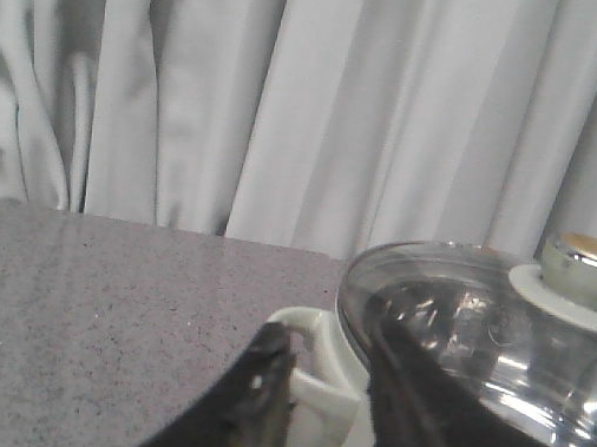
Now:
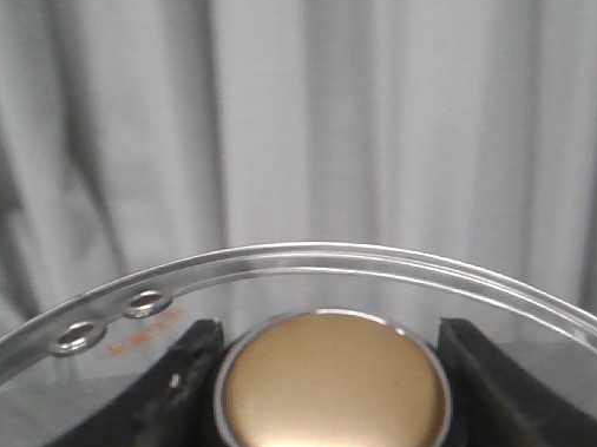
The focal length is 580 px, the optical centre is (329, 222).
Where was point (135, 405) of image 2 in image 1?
on the gripper
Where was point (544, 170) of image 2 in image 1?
[533, 140]
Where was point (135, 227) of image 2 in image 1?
[181, 91]
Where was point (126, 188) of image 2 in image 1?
[184, 54]
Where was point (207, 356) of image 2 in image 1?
on the gripper
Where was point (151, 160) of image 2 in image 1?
[214, 34]
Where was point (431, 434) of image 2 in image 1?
moved
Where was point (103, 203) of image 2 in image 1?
[161, 62]
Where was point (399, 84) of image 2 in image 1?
[434, 28]
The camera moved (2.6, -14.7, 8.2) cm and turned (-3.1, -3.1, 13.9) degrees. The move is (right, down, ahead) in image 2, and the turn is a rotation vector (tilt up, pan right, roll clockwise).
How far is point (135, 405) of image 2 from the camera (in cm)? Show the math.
Match in image 1: it moves with the camera, so can't triangulate
Estimated depth ~ 7.9 cm
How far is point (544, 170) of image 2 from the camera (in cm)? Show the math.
Match in image 1: (533, 140)
Lens distortion: small
Without the rotation = (533, 140) rotated by (3.1, 3.1, -13.9) degrees = (541, 54)
Parallax in y = 54 - 170 = -116 px
Pixels from centre = 54 - 222 = -168 px
Depth = (focal length * move down - pixels from centre * move ahead) / parallax = (580 * (-14.7) - (-168) * 8.2) / (-116) = (-8526 - (-1377.6)) / (-116) = -7148.4 / (-116) = 61.6 cm
